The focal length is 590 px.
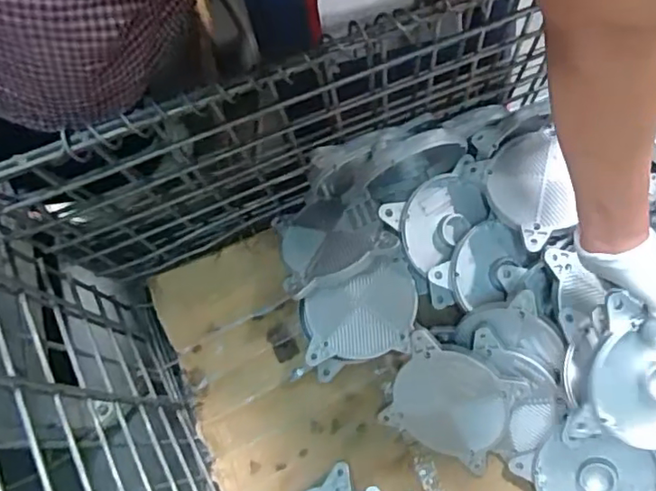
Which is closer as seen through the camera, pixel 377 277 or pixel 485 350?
pixel 485 350

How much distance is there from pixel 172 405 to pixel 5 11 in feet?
1.569

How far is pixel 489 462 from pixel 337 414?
0.196 meters

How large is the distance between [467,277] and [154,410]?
396mm

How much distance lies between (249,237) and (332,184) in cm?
14.4

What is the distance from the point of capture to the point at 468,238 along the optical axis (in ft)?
2.287

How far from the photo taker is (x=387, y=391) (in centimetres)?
72.6

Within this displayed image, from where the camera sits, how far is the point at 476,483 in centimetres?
68.2

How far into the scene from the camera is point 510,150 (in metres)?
0.708

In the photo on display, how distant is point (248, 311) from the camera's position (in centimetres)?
79.7

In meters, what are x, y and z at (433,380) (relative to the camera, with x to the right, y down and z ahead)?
(0.124, 0.157, 0.657)

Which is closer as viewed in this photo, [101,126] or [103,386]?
[101,126]

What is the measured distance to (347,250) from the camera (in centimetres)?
71.8

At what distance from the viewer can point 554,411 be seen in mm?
621

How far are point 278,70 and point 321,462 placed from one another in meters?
0.465

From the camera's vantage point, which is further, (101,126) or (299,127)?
(299,127)

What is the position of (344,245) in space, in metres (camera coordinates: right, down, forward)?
(0.025, 0.002, 0.725)

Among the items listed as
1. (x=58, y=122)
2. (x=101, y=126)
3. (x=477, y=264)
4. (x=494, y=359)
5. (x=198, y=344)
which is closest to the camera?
(x=101, y=126)

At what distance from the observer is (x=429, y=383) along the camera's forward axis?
2.170 ft

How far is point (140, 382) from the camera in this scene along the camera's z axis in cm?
71.7

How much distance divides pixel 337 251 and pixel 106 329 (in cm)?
27.5

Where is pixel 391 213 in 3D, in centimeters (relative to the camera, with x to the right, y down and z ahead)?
(8.1, -3.8, 70.7)

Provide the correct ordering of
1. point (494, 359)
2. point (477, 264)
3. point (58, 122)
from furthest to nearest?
point (477, 264)
point (494, 359)
point (58, 122)
